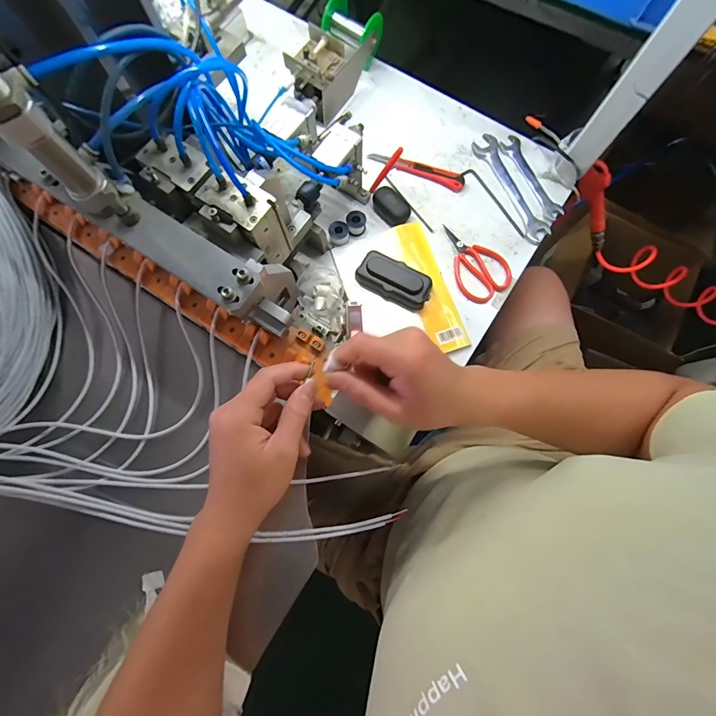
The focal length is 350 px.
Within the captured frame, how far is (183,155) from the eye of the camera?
337 mm

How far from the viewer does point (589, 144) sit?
19.40 inches

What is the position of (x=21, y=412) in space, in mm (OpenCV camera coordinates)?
(-329, 54, 347)

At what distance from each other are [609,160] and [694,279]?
467 mm

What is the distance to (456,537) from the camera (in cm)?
30.1

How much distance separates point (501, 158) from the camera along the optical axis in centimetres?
56.4

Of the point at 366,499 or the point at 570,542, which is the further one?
the point at 366,499

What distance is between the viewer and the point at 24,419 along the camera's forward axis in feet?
1.13

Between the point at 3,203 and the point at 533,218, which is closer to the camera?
the point at 3,203

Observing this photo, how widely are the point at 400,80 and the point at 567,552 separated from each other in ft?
2.30

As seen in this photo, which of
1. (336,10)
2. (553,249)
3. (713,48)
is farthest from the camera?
(553,249)

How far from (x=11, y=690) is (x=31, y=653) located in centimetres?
2.8

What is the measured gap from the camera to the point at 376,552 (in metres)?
0.48

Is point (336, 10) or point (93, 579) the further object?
point (336, 10)

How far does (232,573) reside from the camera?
10.66 inches

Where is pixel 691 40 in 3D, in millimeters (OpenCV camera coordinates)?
(336, -320, 357)

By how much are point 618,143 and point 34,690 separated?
1.56m

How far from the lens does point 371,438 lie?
34.8 cm

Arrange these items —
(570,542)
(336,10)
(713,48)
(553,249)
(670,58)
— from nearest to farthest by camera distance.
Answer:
(570,542), (670,58), (713,48), (336,10), (553,249)

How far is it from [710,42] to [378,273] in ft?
1.60

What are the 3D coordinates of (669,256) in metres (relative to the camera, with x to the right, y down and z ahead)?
(0.778, -0.254, 0.885)

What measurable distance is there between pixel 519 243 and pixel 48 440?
63.3 centimetres

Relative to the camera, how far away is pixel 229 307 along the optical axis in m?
0.30
